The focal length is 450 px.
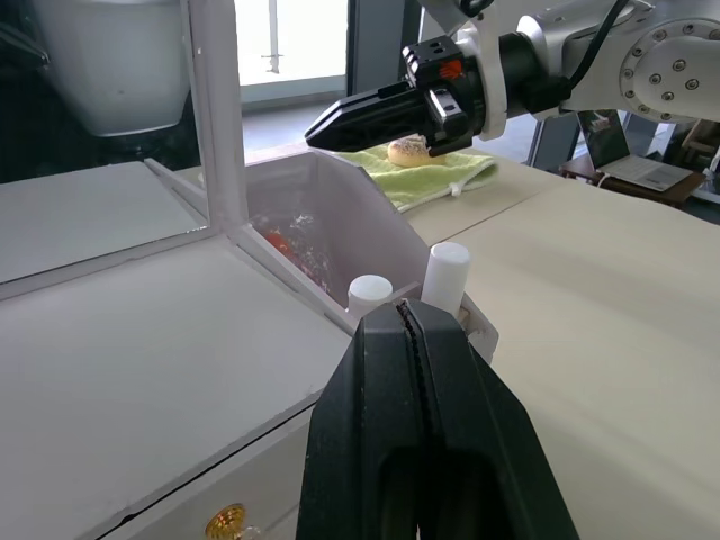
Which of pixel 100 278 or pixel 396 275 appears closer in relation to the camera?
pixel 100 278

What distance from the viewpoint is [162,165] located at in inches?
9.33

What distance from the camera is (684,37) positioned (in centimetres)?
23.6

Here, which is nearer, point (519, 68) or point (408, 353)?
point (408, 353)

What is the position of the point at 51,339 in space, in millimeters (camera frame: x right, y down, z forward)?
(-125, 29, 178)

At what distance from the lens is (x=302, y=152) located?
34.1 cm

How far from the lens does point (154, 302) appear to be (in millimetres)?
202

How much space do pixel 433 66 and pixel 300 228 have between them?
0.526 ft

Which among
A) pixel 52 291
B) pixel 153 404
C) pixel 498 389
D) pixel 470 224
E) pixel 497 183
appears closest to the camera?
pixel 498 389

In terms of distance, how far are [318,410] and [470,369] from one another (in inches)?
0.95

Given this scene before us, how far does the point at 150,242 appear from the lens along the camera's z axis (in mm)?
230

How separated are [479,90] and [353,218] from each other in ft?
0.409

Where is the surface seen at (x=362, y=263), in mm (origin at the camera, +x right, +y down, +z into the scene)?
(2, -4, 346)

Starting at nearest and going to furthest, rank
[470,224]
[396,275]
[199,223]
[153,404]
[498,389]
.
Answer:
1. [498,389]
2. [153,404]
3. [199,223]
4. [396,275]
5. [470,224]

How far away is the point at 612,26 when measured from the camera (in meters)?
0.249

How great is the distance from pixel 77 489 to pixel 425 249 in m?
0.224

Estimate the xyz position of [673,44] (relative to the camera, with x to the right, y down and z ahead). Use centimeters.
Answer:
(17.2, -12.3, 23.9)

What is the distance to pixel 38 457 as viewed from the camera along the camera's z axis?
0.440ft

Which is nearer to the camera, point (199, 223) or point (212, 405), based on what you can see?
point (212, 405)

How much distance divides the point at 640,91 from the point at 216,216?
25.8 centimetres

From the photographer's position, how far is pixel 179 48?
0.206 metres

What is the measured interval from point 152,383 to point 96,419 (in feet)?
0.069

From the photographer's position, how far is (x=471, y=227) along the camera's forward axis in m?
0.542
